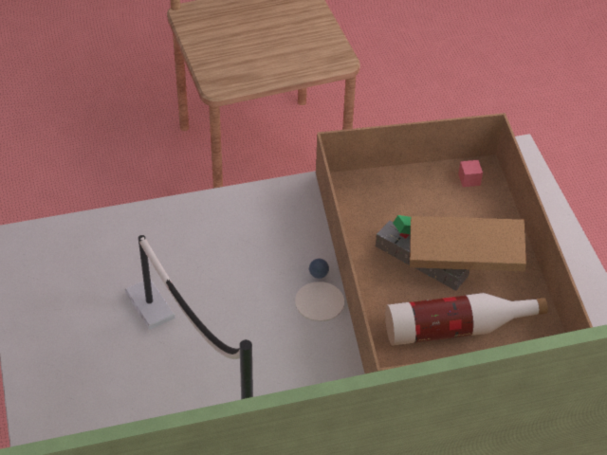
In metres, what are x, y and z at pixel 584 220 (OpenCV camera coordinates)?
(0.809, -0.020, 3.484)

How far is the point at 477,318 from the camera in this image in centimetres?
223.8

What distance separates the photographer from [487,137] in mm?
2574

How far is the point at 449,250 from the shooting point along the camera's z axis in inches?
90.81

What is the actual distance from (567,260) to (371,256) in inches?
15.49

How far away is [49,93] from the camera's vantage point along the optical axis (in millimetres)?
3801

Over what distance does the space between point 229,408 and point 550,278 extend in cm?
103.3

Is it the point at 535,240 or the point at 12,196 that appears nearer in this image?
the point at 535,240

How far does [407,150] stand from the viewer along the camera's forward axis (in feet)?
8.399

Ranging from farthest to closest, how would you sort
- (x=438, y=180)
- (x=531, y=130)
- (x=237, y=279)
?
(x=531, y=130)
(x=438, y=180)
(x=237, y=279)

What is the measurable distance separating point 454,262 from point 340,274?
23.2cm

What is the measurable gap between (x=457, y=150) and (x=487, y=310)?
0.470 meters

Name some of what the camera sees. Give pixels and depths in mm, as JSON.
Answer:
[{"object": "ball", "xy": [319, 268], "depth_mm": 2351}, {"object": "coaster", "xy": [320, 301], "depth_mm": 2336}]

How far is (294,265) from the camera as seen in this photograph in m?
2.401

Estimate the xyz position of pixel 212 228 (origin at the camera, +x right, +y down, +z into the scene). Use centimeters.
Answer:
(-18.4, 0.3, 246.2)

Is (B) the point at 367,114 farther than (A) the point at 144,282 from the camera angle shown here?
Yes

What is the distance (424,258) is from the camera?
2.298 meters

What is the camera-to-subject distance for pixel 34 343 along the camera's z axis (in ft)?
7.422
